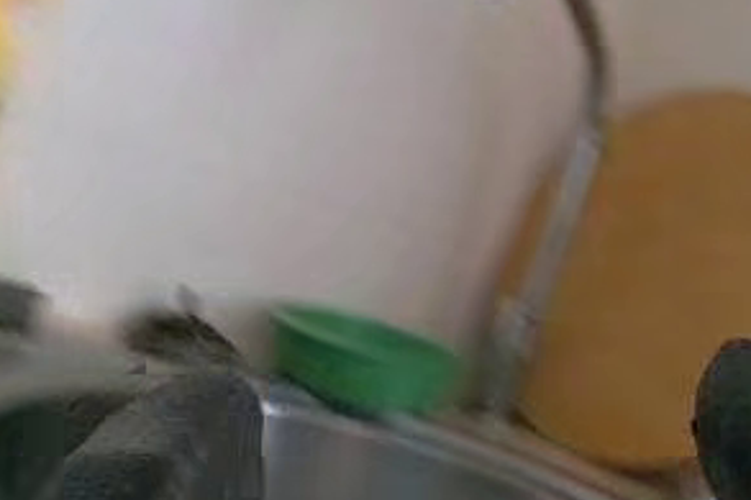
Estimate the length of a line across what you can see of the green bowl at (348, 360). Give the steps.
Physical size ≈ 13.0 cm
Endpoints: (276, 336), (448, 394)
Size in pixels = √((448 - 276)² + (394 - 336)²) = 182 px
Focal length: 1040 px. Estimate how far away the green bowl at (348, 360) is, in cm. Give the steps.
Distance = focal length · physical size / size in pixels = 1040 · 13.0 / 182 = 74.3 cm
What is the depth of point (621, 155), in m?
0.82
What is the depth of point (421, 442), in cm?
67.6
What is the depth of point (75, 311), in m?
0.67
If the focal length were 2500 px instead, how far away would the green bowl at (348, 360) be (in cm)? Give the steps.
Distance = focal length · physical size / size in pixels = 2500 · 13.0 / 182 = 178.6 cm
